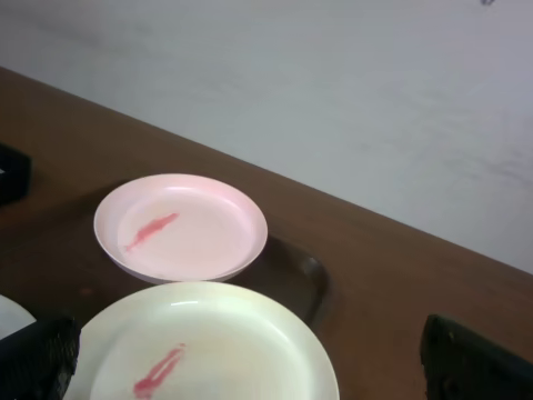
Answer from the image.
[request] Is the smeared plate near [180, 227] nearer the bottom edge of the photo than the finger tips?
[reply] no
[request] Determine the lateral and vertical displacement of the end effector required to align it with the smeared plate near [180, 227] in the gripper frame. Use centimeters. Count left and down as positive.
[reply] 8.2, 13.7
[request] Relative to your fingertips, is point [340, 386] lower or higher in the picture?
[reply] lower
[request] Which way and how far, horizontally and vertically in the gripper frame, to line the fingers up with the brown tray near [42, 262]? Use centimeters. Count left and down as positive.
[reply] 19.3, 12.2
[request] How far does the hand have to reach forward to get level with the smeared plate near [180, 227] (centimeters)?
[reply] 30.3
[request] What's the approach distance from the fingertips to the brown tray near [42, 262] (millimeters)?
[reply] 206
